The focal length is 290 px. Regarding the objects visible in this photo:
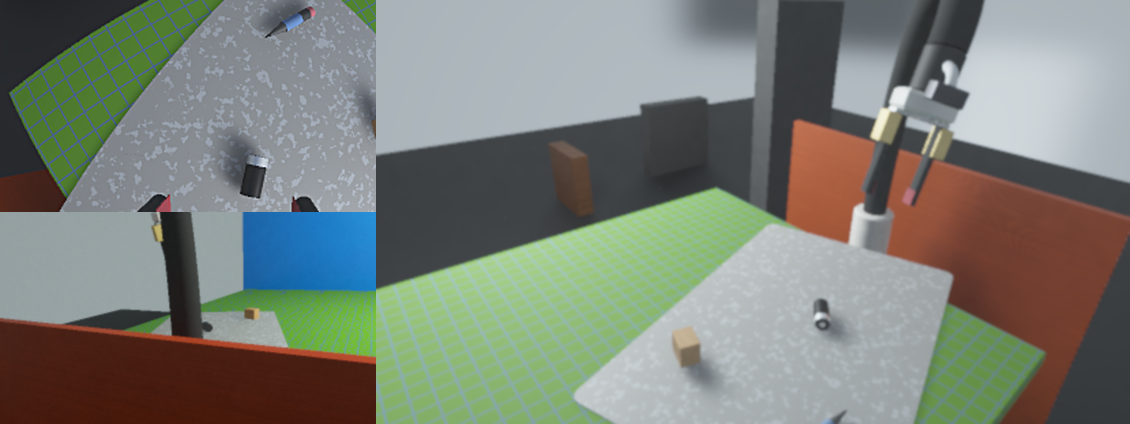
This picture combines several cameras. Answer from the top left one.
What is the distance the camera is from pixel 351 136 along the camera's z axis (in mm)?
370

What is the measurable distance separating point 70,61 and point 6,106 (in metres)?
1.12

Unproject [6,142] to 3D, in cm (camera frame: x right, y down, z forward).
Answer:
(-87.1, 14.9, 119.2)

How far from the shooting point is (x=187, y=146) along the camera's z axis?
0.35 m

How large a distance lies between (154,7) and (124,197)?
24.5 cm

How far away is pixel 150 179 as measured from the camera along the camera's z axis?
1.125 feet

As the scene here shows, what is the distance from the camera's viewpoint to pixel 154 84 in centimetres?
35.9

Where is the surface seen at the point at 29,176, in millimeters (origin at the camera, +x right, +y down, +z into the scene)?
(-533, 214, 848)

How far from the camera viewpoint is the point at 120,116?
35.3 cm

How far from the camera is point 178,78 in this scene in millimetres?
362

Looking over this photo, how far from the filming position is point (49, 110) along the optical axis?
0.35 meters

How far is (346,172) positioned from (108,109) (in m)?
0.34

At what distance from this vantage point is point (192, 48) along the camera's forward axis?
1.210 ft

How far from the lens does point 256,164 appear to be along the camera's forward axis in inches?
12.96

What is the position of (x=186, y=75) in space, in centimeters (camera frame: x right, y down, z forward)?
(-0.3, -3.8, 36.3)
